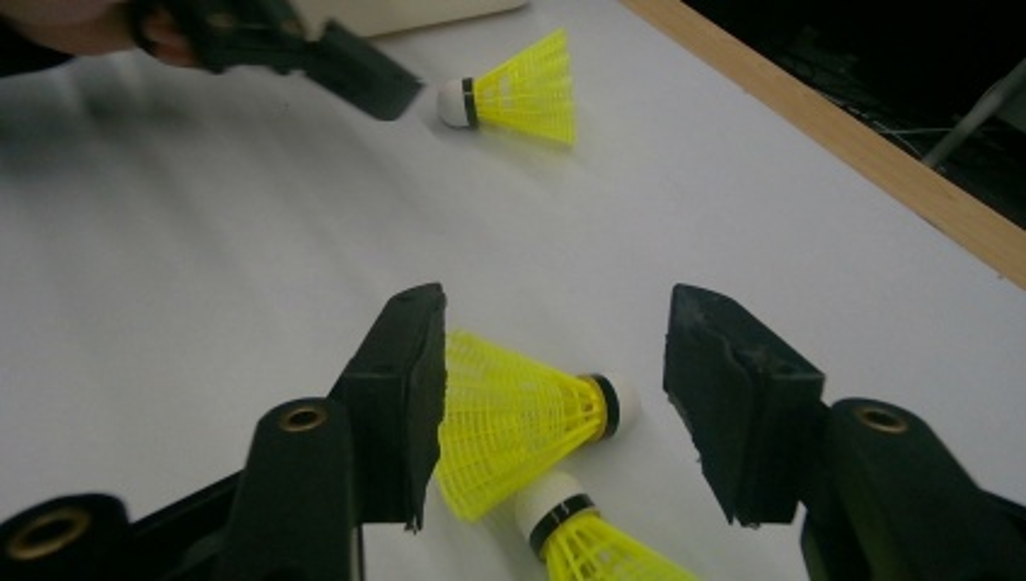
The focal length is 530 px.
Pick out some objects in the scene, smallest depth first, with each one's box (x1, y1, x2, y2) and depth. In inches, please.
1. yellow shuttlecock: [515, 472, 697, 581], 6.8 in
2. yellow shuttlecock: [436, 332, 639, 520], 7.8 in
3. yellow shuttlecock: [438, 29, 576, 145], 12.0 in

